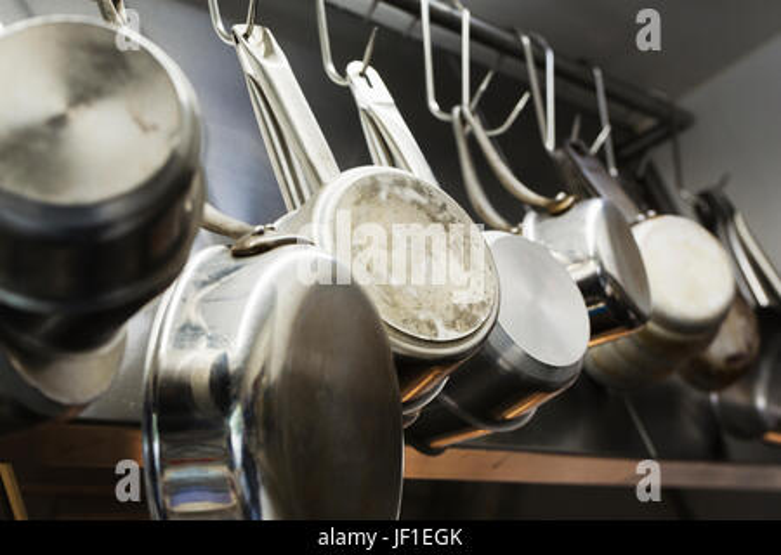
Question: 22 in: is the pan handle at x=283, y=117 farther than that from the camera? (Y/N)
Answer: Y

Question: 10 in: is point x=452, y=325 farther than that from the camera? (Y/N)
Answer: Y

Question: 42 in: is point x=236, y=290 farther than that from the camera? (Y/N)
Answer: N

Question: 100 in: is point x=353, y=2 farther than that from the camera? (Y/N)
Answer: N

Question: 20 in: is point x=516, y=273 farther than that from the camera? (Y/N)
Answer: Y

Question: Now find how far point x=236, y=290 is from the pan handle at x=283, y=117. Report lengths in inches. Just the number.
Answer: 9.4

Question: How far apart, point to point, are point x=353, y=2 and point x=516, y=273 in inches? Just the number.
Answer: 16.7

